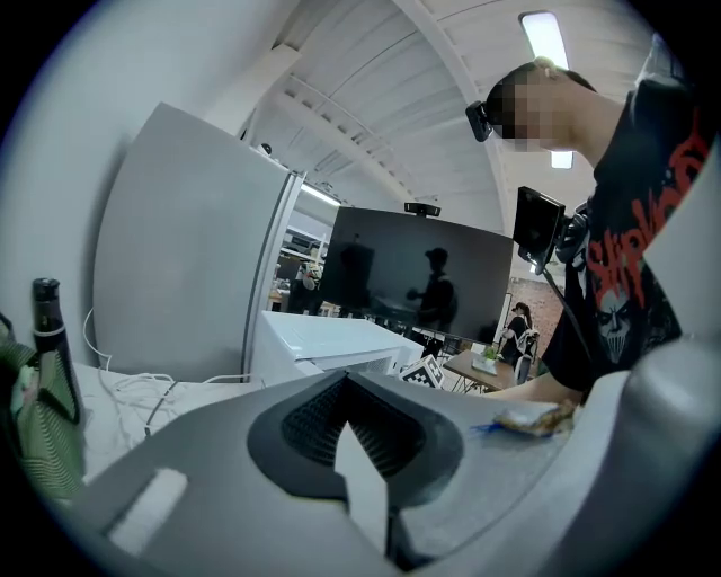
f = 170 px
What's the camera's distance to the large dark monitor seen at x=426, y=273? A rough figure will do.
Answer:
Depth: 1.01 meters.
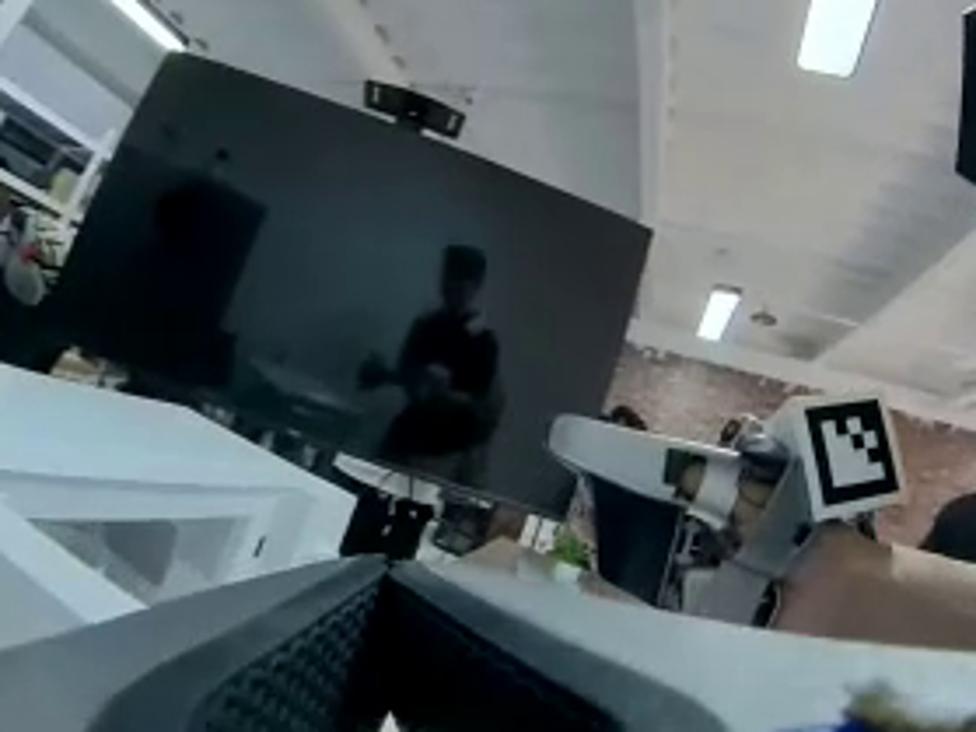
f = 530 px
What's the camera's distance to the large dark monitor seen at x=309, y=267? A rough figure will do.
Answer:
Depth: 1.09 meters.
